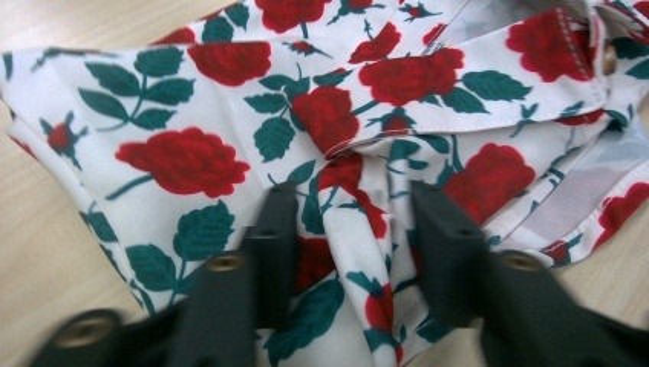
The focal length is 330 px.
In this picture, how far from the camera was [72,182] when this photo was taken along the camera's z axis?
0.303 ft

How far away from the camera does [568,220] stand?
3.61 inches

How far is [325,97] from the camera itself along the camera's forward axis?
0.387 ft

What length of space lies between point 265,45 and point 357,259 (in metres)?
0.101

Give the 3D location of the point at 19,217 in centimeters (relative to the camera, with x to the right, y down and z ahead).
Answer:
(-11.7, 1.3, 12.7)

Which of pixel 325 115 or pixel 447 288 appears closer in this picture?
pixel 447 288

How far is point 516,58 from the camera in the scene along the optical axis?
0.132 metres

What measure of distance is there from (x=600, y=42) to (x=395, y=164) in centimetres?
10.0

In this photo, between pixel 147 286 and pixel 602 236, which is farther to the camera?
pixel 602 236

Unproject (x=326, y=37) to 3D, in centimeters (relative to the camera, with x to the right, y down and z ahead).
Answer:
(0.1, -7.3, 16.4)

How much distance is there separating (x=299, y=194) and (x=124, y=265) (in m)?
0.051

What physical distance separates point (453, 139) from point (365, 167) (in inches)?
1.18

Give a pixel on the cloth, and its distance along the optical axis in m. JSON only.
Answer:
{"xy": [360, 190], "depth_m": 0.096}

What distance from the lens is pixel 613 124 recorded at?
4.62 inches

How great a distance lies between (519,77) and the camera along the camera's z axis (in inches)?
5.03

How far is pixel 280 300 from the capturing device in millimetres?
78

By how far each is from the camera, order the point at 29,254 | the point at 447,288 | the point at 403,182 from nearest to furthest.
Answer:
1. the point at 447,288
2. the point at 403,182
3. the point at 29,254

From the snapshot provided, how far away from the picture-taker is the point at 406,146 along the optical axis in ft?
0.324
